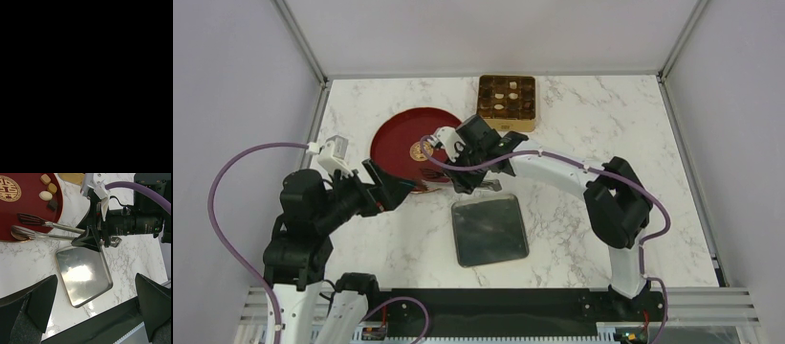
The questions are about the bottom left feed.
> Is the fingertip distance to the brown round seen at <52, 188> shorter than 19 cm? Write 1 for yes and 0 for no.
0
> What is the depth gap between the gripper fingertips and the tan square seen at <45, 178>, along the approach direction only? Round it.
approx. 38 cm
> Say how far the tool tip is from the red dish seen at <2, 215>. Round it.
approx. 33 cm
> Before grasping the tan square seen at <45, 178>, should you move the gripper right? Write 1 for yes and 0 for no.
0
